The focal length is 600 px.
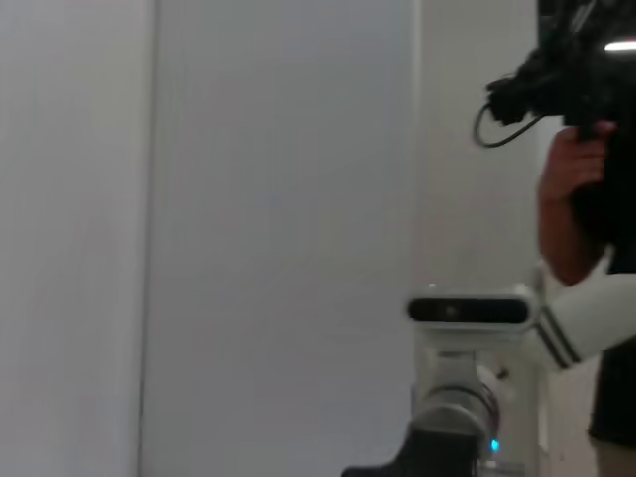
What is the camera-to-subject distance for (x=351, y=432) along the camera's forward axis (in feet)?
2.483

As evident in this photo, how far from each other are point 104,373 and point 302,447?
25.9cm

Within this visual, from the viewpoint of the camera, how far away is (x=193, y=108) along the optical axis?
807 mm

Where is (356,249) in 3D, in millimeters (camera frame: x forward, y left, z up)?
(765, -57, -11)

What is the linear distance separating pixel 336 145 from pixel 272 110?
9.7 cm

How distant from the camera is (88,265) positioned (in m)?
0.678

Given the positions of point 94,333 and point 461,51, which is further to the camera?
point 461,51

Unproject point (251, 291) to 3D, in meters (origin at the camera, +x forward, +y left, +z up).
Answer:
(0.790, 0.078, -0.066)

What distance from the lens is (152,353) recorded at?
0.799 meters

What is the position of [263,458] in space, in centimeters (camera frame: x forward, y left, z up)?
(77.6, 6.1, -27.8)

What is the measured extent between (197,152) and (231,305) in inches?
8.20

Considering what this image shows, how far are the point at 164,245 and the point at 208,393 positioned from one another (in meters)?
0.202

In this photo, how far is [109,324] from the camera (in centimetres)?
72.2

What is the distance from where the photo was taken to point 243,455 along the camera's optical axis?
2.563ft

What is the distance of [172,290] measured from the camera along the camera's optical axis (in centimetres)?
80.5

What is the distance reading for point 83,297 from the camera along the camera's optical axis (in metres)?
0.670

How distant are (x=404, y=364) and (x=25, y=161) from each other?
48.0 cm

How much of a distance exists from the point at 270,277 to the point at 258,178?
13.1 cm

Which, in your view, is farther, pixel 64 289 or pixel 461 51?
pixel 461 51

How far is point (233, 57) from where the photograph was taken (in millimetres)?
802

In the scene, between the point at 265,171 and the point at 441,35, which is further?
the point at 441,35
